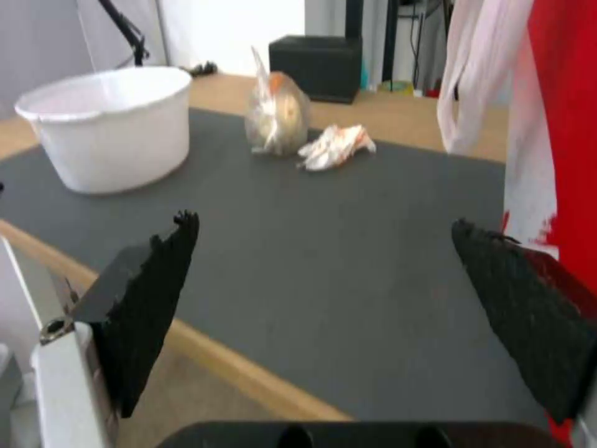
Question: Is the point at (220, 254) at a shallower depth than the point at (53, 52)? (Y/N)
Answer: Y.

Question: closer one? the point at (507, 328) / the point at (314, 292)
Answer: The point at (507, 328).

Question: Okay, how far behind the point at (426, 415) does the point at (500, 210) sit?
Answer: 0.175 meters.

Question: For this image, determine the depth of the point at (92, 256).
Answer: 0.345 meters.

